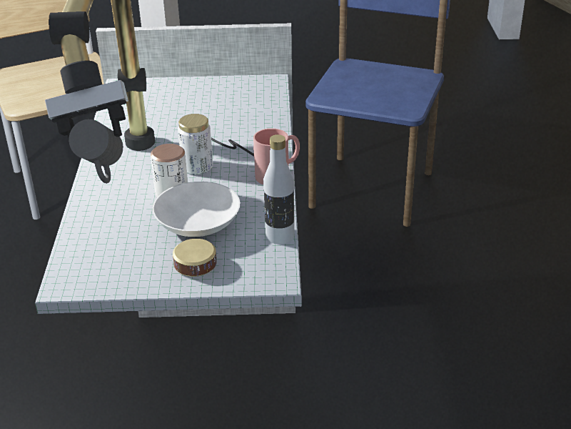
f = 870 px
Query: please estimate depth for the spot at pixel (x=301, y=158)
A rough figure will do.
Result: 12 feet
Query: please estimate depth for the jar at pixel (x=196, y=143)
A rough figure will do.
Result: 6 feet
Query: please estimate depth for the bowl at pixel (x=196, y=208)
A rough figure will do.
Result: 6 feet
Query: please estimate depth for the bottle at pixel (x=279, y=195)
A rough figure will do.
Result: 6 feet
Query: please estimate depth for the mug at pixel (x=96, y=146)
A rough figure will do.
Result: 5 feet
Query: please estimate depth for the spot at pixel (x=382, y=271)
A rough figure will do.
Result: 10 feet
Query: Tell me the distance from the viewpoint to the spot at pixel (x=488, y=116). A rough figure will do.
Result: 13 feet
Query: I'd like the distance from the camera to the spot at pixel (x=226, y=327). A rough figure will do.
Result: 9 feet
